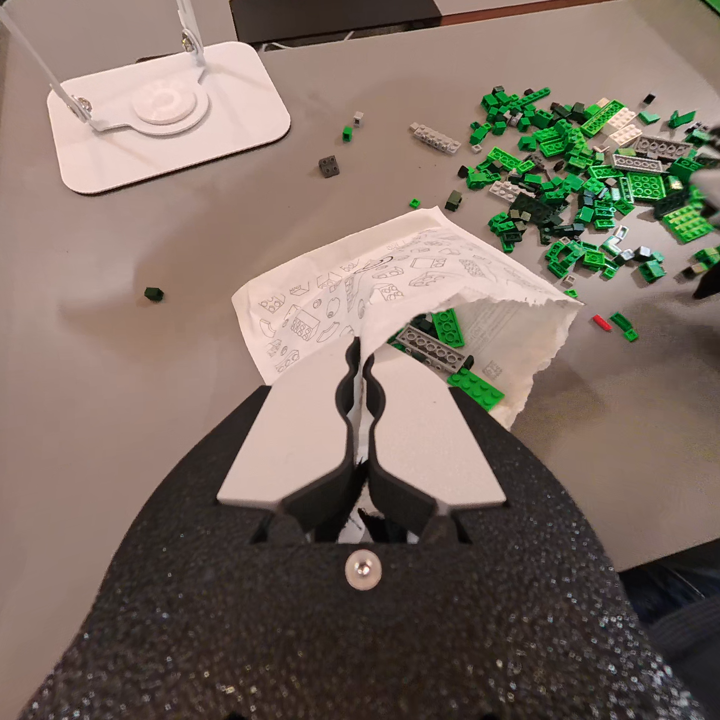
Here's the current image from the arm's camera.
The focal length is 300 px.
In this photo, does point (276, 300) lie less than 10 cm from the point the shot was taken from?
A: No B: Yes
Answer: A
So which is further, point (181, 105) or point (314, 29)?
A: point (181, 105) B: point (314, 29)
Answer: B
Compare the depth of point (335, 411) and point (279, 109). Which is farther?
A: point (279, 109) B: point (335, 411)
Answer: A
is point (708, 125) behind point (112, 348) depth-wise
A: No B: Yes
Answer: B
